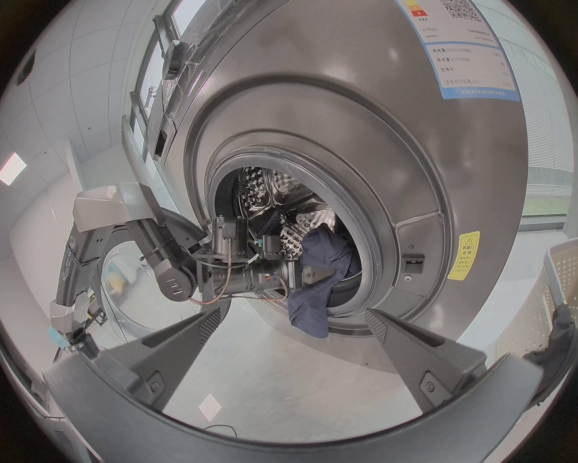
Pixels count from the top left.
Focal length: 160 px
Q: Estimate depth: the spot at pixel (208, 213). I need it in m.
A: 0.322
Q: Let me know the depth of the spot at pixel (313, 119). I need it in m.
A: 0.110
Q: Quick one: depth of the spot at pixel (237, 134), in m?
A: 0.159
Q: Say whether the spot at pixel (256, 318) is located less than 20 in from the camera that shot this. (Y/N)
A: N.
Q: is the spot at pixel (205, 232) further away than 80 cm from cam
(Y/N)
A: N.
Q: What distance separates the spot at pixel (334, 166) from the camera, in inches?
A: 5.0
